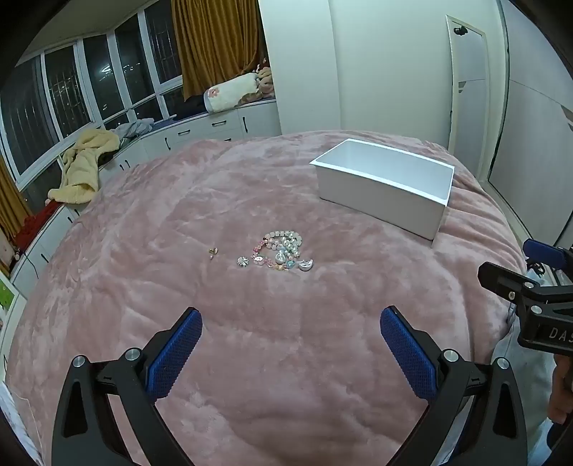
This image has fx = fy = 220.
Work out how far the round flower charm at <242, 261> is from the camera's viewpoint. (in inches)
15.8
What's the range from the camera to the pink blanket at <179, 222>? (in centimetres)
48.0
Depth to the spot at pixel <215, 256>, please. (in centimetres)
41.6
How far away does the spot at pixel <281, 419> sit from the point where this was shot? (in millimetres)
223
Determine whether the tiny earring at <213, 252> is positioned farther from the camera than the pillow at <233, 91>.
no
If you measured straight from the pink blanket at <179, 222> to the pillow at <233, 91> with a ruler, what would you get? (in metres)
1.387
